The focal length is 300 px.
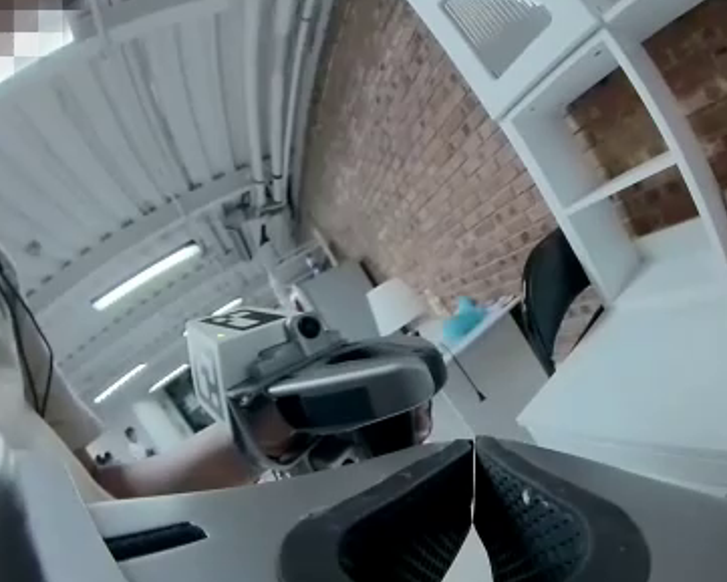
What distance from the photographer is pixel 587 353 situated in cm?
45.5

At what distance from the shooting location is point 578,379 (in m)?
0.412

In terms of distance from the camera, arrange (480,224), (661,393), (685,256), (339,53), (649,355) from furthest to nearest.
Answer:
1. (339,53)
2. (480,224)
3. (685,256)
4. (649,355)
5. (661,393)

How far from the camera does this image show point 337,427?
0.533 ft

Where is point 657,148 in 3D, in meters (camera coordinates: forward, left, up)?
(0.469, -0.684, 0.373)

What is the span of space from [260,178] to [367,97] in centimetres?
151.6

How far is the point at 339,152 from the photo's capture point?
2053mm

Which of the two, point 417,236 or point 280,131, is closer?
point 417,236

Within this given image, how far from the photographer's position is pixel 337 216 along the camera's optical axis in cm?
267.4

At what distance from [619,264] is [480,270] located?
821 millimetres

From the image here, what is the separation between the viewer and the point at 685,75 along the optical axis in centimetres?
33.0

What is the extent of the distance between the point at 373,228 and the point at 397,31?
1.280m

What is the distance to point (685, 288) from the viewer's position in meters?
0.356

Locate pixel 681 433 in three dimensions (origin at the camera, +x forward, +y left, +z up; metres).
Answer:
(0.186, -0.323, -0.162)

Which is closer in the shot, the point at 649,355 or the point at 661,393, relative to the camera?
the point at 661,393

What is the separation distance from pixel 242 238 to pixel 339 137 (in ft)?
7.827

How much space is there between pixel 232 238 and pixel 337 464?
431.8cm

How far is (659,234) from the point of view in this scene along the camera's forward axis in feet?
1.658

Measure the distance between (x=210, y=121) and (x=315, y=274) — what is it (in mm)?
1470

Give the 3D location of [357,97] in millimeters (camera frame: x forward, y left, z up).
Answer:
(1554, 89, 1047)

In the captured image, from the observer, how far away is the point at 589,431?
0.305 metres

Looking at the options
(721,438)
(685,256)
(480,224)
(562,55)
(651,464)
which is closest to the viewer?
(721,438)

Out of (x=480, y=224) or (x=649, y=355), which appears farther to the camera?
(x=480, y=224)
